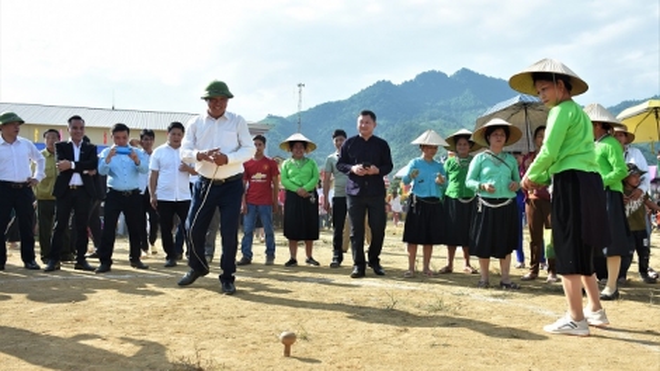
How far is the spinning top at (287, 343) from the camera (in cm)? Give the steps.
Endpoints: (284, 331), (290, 355)
True size ≈ 16.1 cm
Size in the image = √((290 − 284)² + (355 − 331)²) = 25 px
Focal length ≈ 610 px
Distance from the camera = focal length × true size ÷ size in the image = 610 × 16.1 ÷ 25 = 392.8 cm
